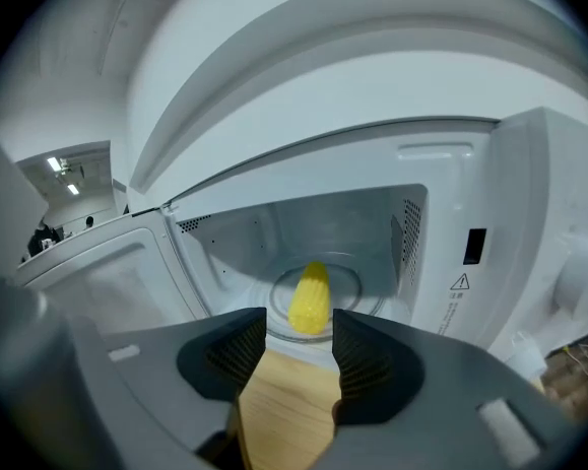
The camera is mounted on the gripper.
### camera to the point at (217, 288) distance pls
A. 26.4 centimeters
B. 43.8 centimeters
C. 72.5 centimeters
A

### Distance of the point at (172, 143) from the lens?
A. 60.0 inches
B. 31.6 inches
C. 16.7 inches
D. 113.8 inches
B

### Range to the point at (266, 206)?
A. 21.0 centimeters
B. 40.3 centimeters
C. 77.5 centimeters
B

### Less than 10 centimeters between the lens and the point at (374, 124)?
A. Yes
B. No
A

